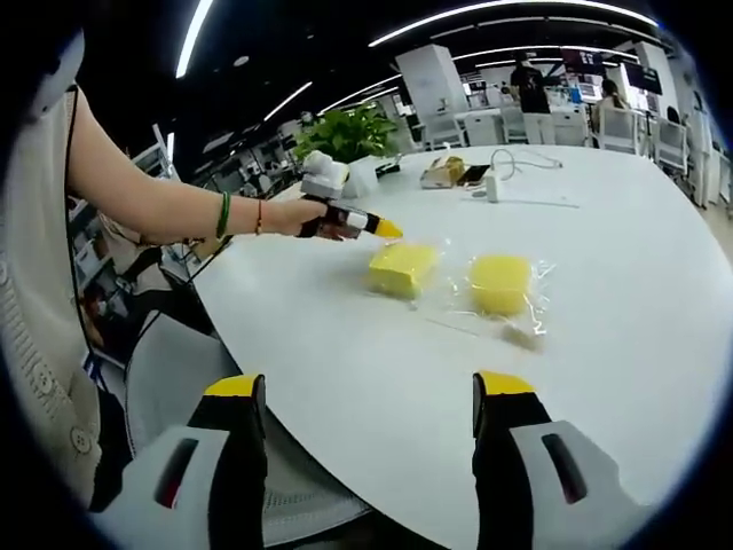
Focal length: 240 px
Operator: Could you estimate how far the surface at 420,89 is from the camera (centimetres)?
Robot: The depth is 405 centimeters.
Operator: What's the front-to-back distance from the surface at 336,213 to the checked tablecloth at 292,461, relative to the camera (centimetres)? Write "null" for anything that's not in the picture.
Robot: null
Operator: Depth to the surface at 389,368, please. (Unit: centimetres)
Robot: The depth is 26 centimeters.
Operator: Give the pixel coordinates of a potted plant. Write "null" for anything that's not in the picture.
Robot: 349,128
